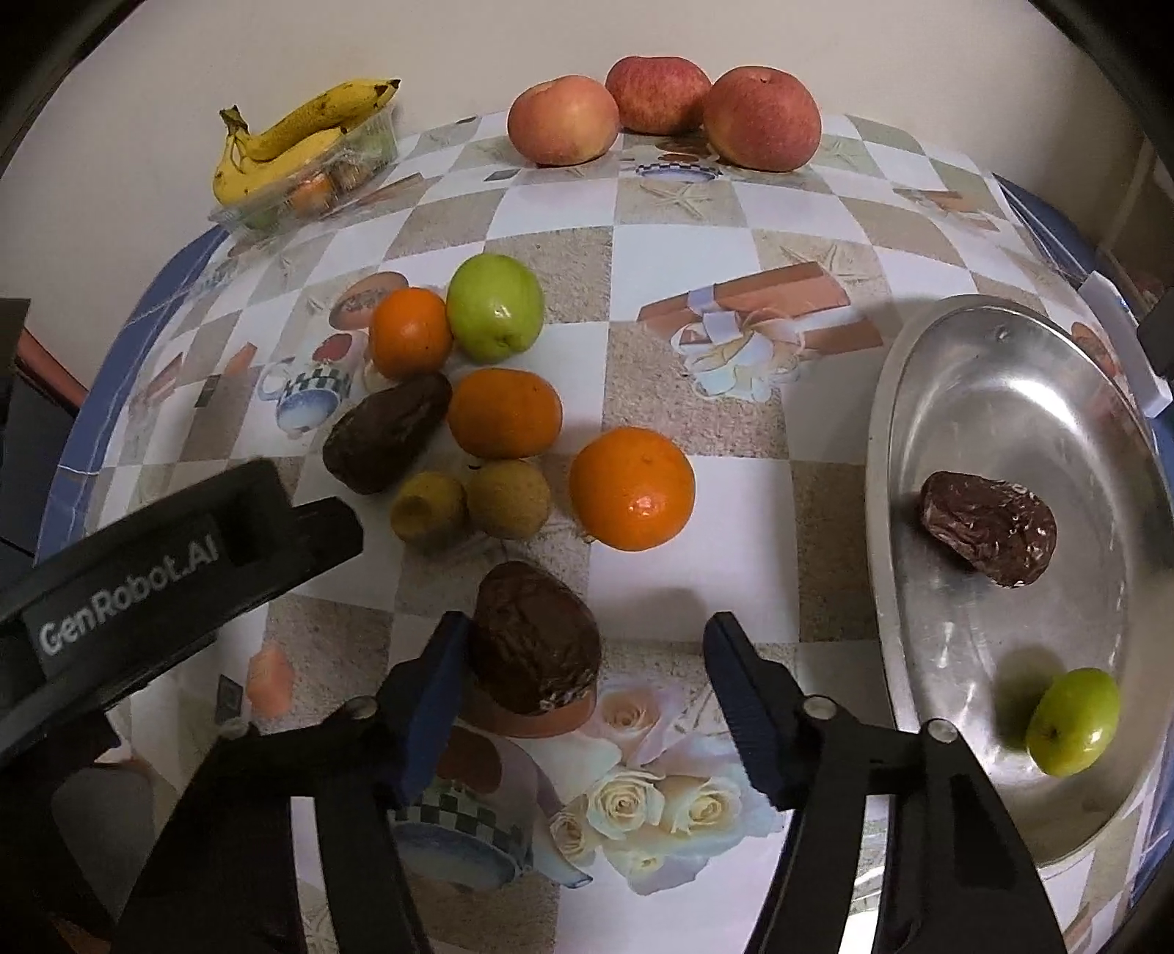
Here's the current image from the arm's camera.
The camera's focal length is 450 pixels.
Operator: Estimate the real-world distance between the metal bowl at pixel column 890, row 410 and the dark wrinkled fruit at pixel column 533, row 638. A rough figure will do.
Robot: Approx. 12 centimeters.
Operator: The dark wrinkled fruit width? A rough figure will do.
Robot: Approx. 3 centimeters.
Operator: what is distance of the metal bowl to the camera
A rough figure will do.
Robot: Approx. 11 centimeters.
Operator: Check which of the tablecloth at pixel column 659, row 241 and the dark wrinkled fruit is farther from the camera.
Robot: The tablecloth.
